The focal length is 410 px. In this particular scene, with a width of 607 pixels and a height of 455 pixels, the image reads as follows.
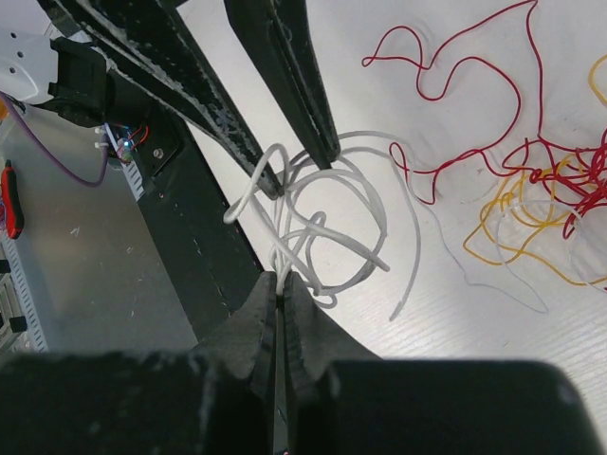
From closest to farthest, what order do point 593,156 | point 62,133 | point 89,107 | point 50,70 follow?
point 593,156
point 50,70
point 89,107
point 62,133

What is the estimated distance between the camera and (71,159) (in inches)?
25.84

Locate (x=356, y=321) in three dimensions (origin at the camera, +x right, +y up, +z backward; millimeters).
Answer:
(51, -92, -400)

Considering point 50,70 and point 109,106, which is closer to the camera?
point 50,70

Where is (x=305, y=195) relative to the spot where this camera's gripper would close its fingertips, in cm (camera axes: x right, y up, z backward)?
(1.0, 5.2, -28.2)

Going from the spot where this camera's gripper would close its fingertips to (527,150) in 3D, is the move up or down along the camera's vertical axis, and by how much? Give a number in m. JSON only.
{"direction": "up", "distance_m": 0.080}

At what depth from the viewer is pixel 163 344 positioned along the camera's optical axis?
53.5cm

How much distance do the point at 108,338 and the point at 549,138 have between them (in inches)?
23.61

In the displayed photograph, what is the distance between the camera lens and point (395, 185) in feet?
1.264

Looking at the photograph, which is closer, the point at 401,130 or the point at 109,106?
the point at 401,130

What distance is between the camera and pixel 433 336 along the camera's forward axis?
1.192 feet

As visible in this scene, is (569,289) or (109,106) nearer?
(569,289)

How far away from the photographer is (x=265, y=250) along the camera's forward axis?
0.455 metres

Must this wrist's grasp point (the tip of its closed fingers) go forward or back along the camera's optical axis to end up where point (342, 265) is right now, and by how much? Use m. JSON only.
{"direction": "forward", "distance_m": 0.260}

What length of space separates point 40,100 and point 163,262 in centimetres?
23.7

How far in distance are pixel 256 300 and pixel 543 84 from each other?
32.4 centimetres

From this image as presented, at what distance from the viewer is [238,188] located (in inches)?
18.79

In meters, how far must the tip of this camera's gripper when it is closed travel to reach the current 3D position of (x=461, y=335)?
0.258

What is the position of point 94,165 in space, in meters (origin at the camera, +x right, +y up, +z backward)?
(-0.327, 0.097, -0.623)

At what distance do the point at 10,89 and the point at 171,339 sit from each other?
342mm

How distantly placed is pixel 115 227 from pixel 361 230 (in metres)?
0.387

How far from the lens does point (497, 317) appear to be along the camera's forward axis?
1.113 ft

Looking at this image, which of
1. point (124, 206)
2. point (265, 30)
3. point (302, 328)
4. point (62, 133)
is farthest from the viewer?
point (62, 133)

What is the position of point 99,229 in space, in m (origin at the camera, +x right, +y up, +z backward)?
(-0.314, -0.004, -0.612)

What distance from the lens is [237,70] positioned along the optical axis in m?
0.482

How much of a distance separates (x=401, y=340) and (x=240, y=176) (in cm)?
25.1

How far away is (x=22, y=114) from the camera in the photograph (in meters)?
0.749
